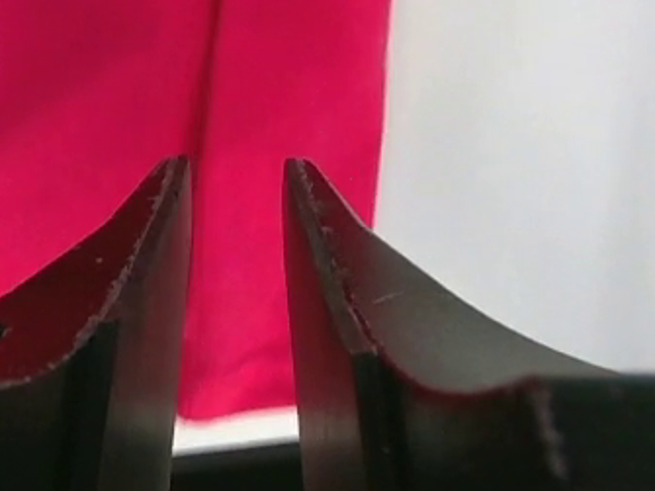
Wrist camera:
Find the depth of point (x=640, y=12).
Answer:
25.7 centimetres
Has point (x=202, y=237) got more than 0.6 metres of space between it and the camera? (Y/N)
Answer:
N
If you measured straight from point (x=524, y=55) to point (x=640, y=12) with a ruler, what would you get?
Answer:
4.2 centimetres
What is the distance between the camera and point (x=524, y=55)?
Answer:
25.1 centimetres
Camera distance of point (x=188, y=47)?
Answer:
21.2 centimetres
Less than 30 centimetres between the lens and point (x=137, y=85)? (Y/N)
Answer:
Y
